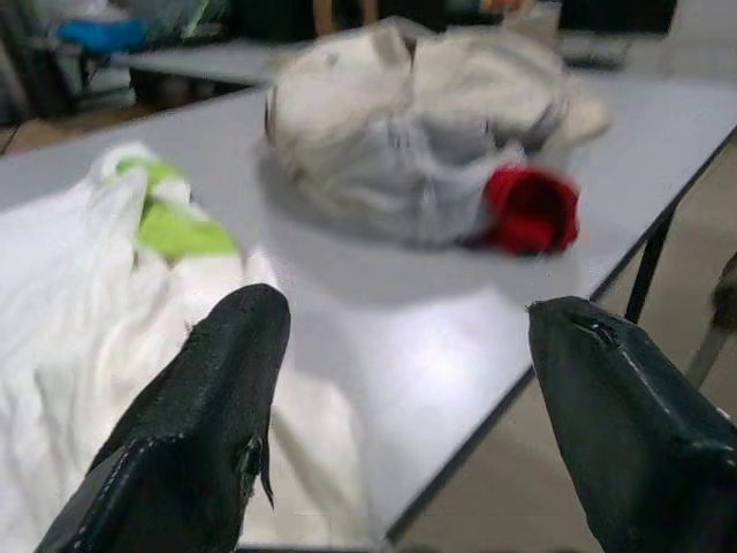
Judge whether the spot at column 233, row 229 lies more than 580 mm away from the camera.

nope

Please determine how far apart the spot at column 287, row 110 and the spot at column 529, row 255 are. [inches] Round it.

9

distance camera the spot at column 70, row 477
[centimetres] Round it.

19

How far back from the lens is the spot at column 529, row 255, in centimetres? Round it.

33

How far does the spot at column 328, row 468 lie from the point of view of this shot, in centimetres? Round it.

16

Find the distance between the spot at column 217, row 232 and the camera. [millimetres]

353

